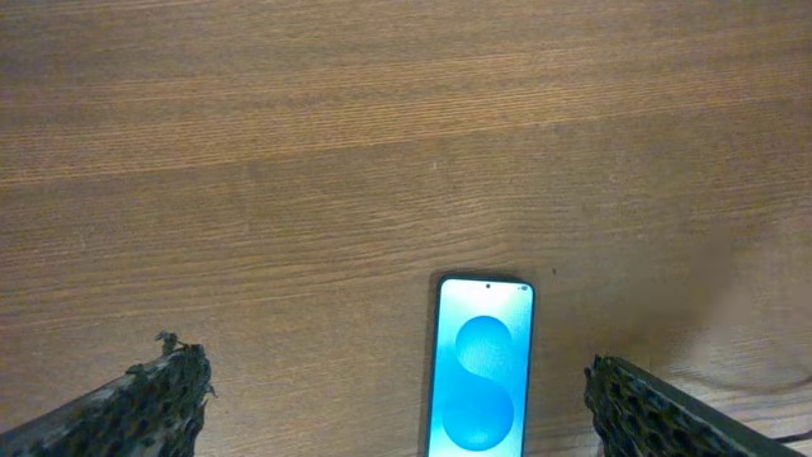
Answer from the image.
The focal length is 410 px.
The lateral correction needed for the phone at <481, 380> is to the right.
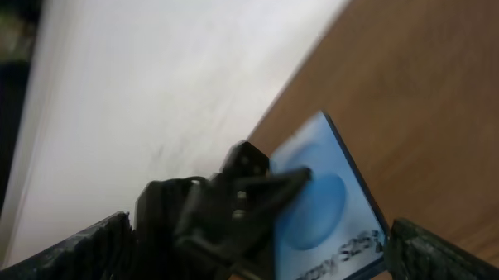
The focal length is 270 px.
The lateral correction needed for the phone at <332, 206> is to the right.
